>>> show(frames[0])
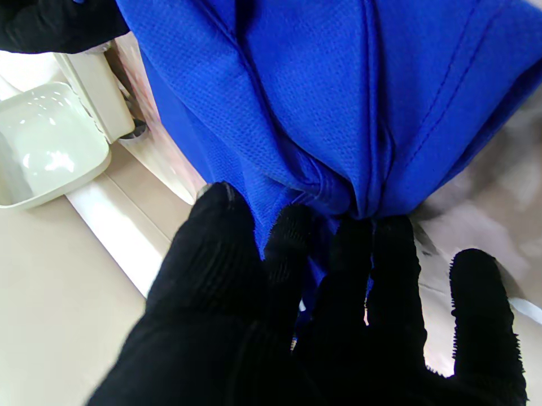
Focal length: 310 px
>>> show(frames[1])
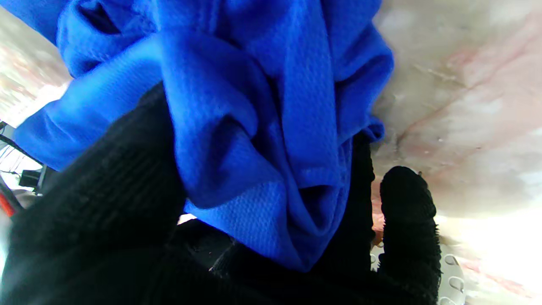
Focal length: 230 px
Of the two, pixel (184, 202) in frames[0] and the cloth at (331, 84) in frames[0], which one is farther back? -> Pixel (184, 202) in frames[0].
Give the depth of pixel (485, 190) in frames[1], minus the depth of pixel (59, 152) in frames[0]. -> -0.500 metres.
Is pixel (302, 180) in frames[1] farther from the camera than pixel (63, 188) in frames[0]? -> No.
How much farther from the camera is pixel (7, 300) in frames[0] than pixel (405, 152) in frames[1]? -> 0.355 metres.
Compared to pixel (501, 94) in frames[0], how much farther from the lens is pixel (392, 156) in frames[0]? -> 0.029 metres.
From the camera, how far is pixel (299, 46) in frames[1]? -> 0.062 metres.
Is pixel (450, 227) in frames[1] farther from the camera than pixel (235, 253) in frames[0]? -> Yes.
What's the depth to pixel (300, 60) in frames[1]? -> 0.063 metres.
